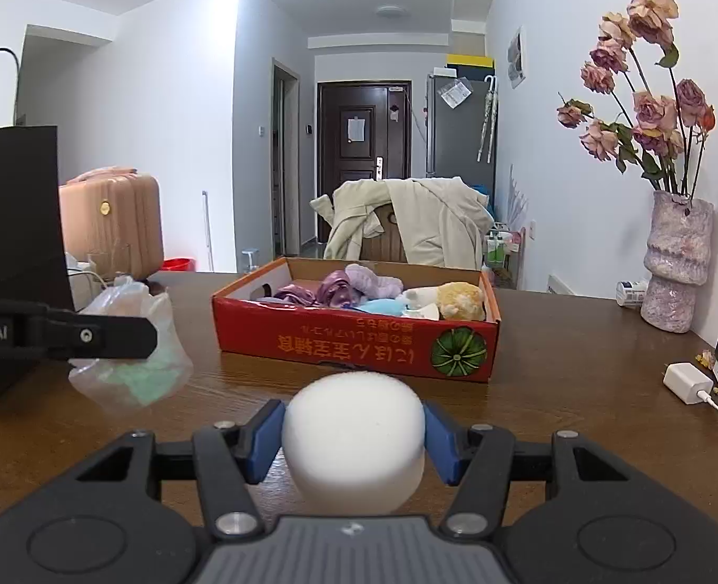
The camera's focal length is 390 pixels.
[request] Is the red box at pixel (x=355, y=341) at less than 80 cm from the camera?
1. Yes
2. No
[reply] 1
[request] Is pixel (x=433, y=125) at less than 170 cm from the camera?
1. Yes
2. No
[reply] 2
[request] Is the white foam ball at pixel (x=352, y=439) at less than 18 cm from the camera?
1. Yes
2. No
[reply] 1
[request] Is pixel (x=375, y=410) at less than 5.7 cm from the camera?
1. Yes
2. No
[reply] 2
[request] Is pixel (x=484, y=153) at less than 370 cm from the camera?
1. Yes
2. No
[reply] 1
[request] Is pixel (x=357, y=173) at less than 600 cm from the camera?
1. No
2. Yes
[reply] 2
